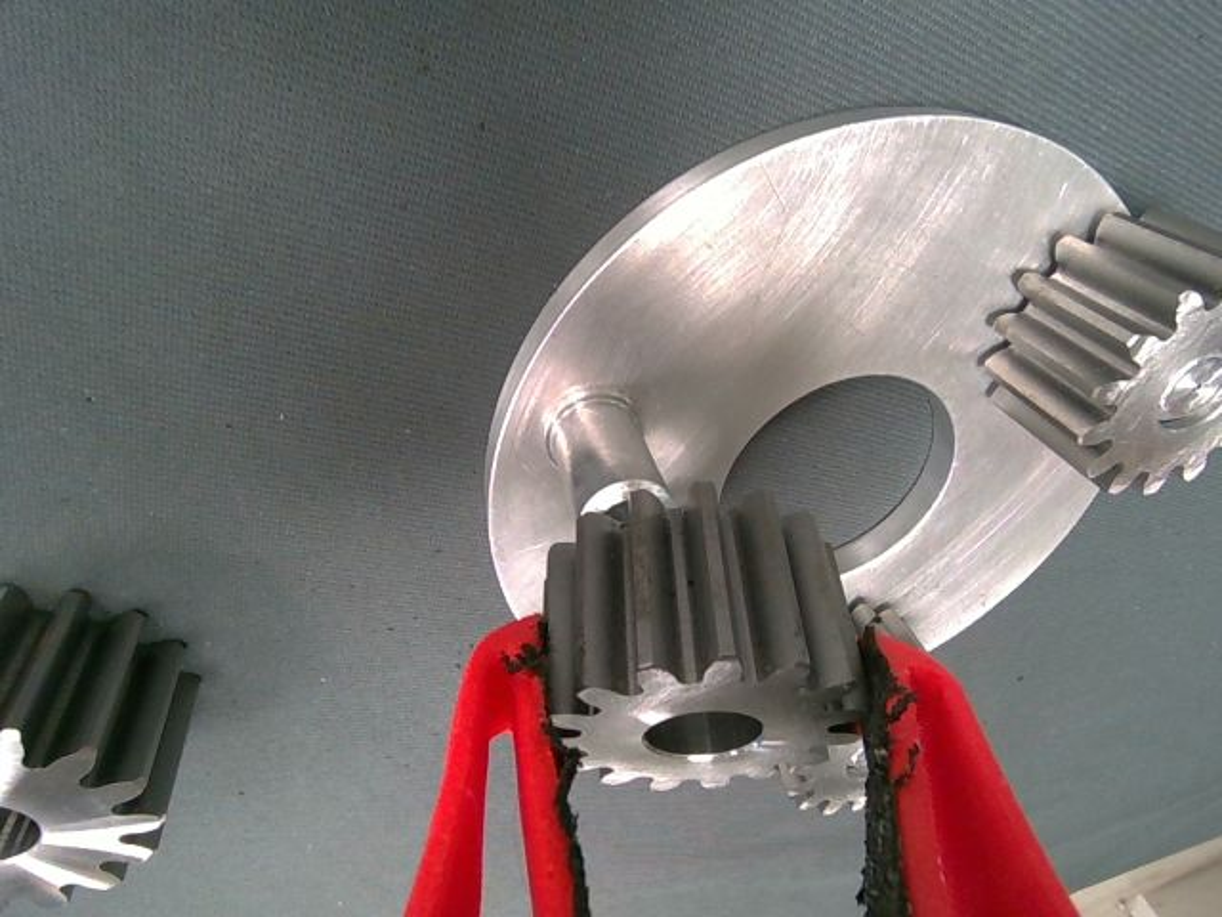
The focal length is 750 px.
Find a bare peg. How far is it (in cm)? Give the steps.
Location: (602, 440)
Endpoints: (560, 469), (643, 435)
Size in the image = sqrt((643 - 560)**2 + (469 - 435)**2) = 90 px
Physical size ~ 1.5 cm
Depth = focal length * physical size / size in the image = 750 * 1.5 / 90 = 12.5 cm
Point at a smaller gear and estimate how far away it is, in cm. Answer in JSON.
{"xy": [695, 640], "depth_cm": 8.2}
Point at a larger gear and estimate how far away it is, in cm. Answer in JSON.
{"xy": [79, 746], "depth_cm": 11.1}
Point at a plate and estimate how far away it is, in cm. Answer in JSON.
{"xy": [802, 251], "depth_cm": 11.7}
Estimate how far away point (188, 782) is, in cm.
16.3
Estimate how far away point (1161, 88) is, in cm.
12.4
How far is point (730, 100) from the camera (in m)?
0.109
